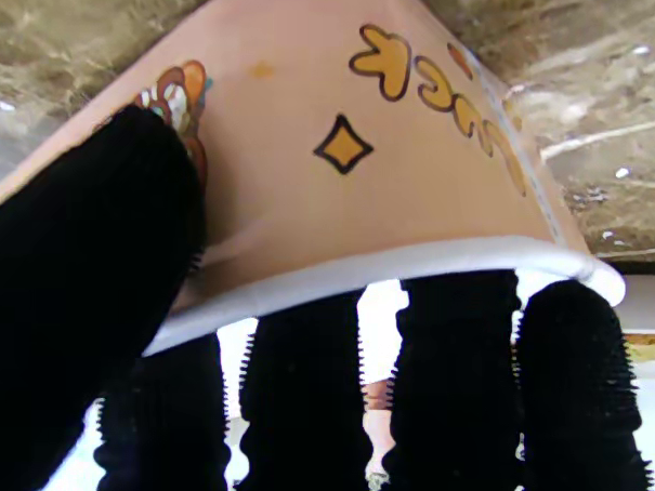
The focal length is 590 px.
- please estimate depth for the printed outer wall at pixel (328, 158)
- It's 9.6 cm away.
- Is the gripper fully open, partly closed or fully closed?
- Partly closed
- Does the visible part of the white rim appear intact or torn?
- Intact
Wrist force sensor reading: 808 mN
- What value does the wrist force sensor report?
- The wrist force sensor reports a value of 808 mN.
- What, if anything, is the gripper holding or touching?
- The gripper is touching a tan, cup-like container decorated with orange and brown printed designs.
